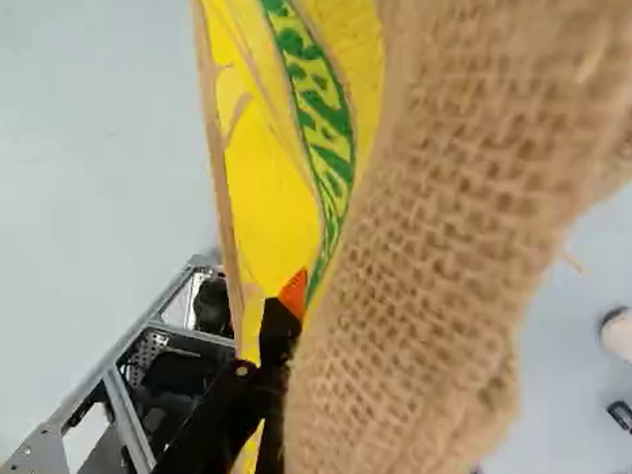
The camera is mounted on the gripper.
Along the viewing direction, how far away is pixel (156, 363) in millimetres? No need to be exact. 465 millimetres
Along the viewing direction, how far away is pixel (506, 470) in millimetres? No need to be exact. 1078 millimetres
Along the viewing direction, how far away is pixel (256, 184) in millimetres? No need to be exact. 222 millimetres
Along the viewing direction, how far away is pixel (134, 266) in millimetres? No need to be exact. 834 millimetres
